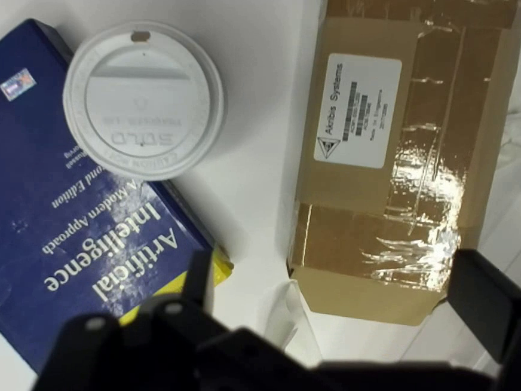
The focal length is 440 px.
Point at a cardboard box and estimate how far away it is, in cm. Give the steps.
Location: (415, 67)
Opposite edges: (304, 138), (495, 168)
Size in the image = √((495 − 304)² + (168 − 138)²) = 193 px
Actual size ≈ 14.3 cm
Distance = focal length × actual size ÷ size in the image = 440 × 14.3 ÷ 193 = 32.6 cm
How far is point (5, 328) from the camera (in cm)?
34.9
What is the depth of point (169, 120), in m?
0.24
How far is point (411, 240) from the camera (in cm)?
33.0
